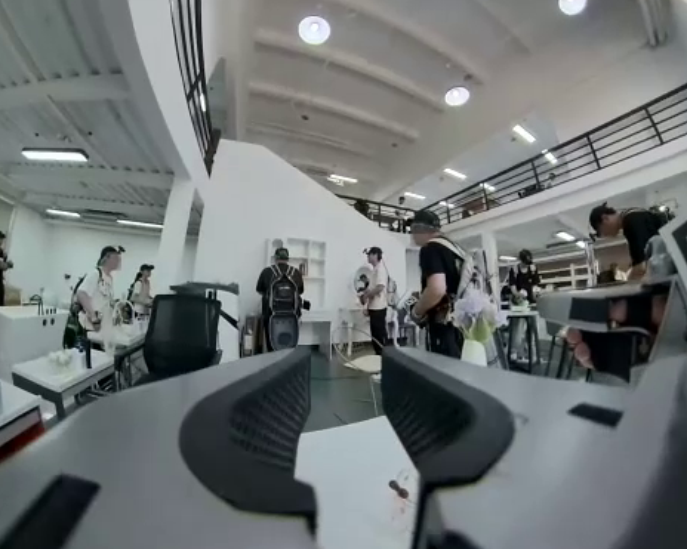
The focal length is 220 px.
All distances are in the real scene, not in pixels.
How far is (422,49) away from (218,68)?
16.316 ft

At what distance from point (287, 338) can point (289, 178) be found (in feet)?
9.774

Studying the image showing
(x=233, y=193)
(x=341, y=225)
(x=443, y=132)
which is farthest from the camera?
(x=443, y=132)

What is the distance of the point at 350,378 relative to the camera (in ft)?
9.591

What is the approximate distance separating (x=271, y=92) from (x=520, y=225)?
24.642 ft

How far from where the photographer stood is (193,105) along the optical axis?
2.181m

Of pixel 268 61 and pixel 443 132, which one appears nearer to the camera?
pixel 268 61

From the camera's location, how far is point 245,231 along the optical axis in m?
3.668

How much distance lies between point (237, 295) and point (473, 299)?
2597 mm

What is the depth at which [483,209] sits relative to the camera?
5379 mm

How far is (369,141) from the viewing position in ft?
24.012

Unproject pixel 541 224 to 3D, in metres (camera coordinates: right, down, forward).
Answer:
(4.696, -1.024, 4.177)

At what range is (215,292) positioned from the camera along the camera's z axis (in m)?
2.280

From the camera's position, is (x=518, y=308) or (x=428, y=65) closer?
(x=518, y=308)

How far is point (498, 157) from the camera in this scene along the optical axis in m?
6.524

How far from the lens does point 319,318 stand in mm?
3884

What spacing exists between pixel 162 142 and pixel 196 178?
3.559 ft

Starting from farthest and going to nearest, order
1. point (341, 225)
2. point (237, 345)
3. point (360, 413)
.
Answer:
point (341, 225) → point (237, 345) → point (360, 413)

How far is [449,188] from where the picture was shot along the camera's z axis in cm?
920.3

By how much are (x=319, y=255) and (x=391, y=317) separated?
194.8 centimetres

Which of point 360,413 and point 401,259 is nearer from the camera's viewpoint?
point 360,413

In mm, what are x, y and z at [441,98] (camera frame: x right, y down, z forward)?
(3039, -5249, 5151)

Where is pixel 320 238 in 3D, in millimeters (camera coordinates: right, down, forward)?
(-436, -666, 4160)
